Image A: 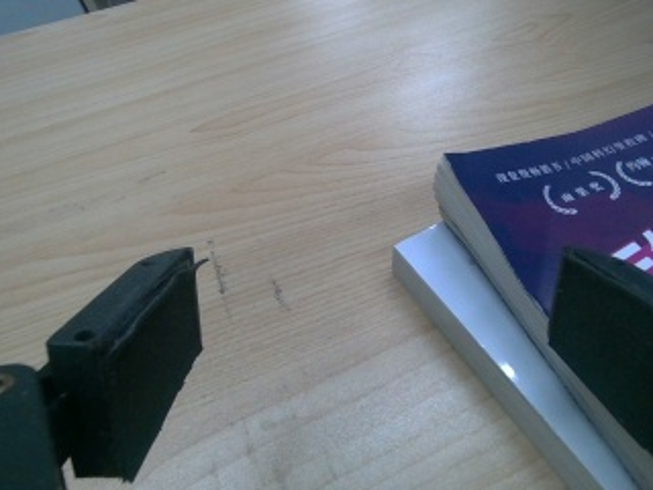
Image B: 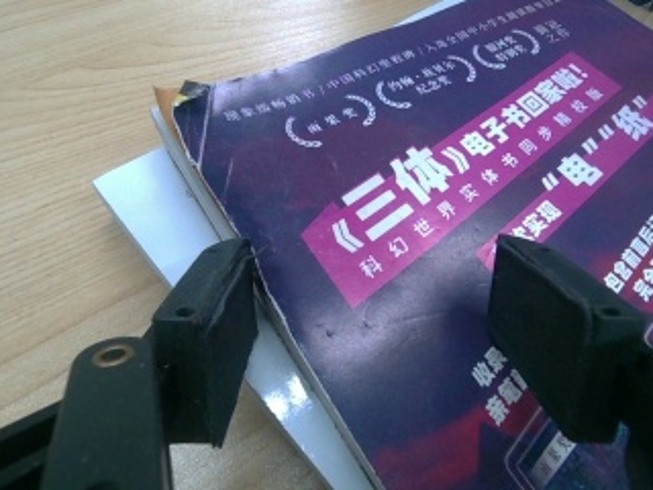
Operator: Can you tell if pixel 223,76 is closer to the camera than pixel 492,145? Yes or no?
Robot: no
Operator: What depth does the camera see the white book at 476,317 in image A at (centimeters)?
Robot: 15
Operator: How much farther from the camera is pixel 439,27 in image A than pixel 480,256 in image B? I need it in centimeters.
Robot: 18
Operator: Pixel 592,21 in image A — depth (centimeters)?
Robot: 28
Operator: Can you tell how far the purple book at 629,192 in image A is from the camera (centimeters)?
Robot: 16
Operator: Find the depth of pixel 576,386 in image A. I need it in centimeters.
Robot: 13
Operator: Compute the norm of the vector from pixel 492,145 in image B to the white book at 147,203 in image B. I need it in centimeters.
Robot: 10
